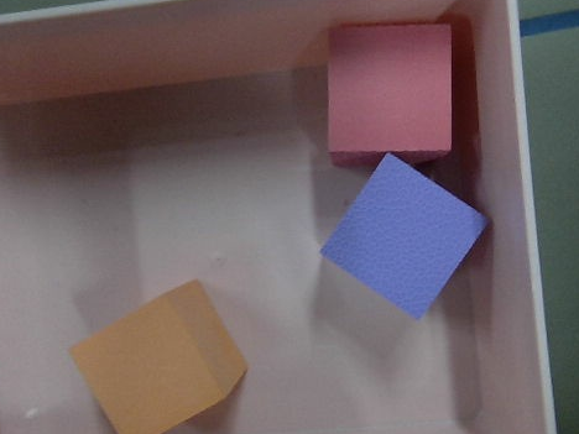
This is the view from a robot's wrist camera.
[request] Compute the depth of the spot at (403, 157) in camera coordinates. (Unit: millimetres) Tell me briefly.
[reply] I'd say 307 millimeters.
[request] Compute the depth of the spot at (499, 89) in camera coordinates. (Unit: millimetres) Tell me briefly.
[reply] I'd say 258 millimeters.
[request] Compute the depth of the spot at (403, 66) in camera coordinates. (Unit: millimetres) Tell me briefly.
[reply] I'd say 284 millimeters.
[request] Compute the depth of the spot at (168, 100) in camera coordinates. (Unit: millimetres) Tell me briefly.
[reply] I'd say 358 millimeters.
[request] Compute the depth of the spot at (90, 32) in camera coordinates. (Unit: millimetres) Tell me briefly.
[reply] I'd say 282 millimeters.
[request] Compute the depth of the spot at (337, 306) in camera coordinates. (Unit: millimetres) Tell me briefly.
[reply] I'd say 343 millimeters.
